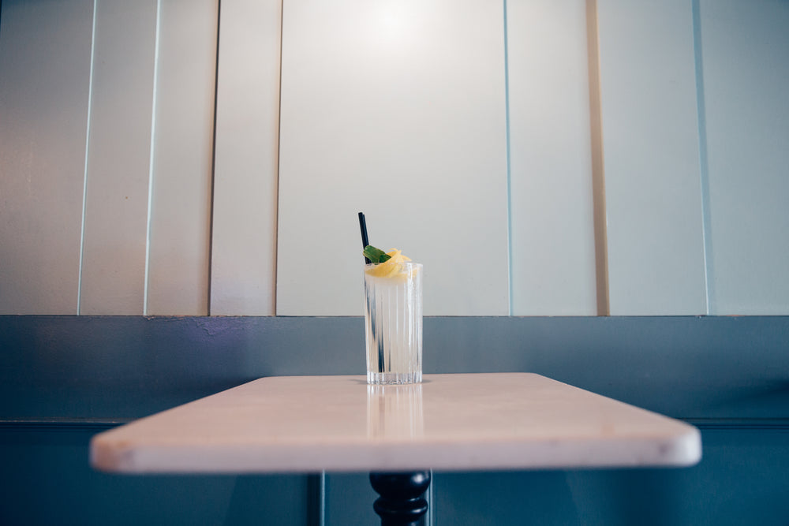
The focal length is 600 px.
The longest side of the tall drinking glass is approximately 14.2 cm.
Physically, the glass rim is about 6.9 cm in length.
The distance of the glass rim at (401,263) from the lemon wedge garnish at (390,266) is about 1.5 cm.
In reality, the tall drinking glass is 6.7 cm wide.
